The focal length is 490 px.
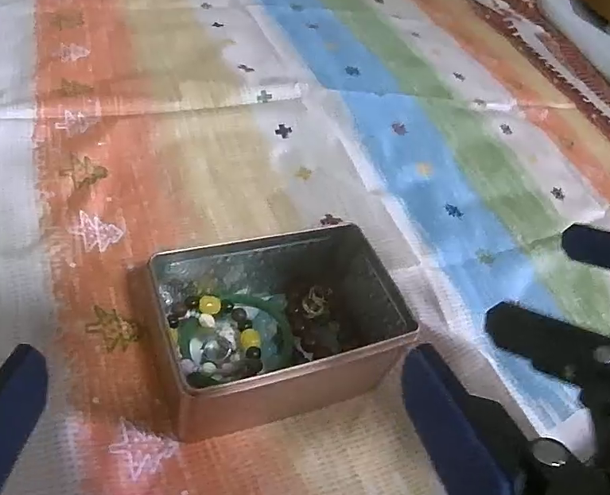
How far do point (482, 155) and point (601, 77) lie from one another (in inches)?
24.99

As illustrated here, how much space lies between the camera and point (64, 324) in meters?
0.28

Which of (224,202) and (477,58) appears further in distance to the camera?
(477,58)

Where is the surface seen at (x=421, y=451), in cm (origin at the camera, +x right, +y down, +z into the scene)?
(7.8, 13.1, 29.1)

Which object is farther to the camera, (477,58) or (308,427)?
(477,58)

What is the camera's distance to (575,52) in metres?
0.94

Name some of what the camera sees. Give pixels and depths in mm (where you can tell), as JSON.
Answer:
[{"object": "open rectangular metal tin", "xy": [299, 397], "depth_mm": 270}, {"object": "green bangle", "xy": [283, 325]}, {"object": "beaded bracelet", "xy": [215, 334]}, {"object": "striped cloth", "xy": [136, 111], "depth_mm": 433}]

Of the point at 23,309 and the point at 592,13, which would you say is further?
the point at 592,13

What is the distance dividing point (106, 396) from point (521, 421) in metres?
0.28

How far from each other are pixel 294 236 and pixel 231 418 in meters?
0.12

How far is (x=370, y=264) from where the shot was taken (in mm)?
314

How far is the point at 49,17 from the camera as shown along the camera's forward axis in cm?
49.8

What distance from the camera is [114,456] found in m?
0.24

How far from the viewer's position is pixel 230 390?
0.23 m

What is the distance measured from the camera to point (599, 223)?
0.53 m

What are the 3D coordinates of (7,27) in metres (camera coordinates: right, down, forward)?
(-0.352, -0.268, 0.467)

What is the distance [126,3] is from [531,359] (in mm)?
628

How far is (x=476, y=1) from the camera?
94.0cm
